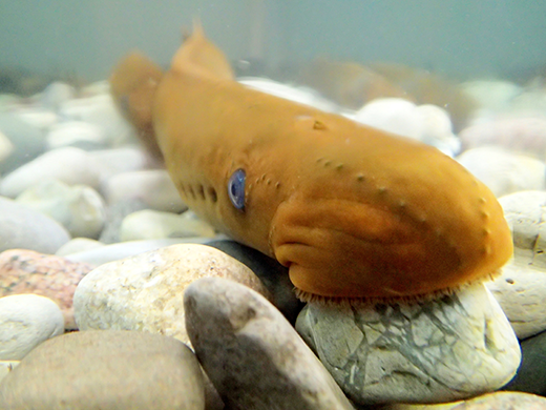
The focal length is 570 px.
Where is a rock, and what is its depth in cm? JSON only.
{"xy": [414, 347], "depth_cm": 11.1}
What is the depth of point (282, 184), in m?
0.126
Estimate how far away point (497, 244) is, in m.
0.107
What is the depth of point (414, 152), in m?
0.111
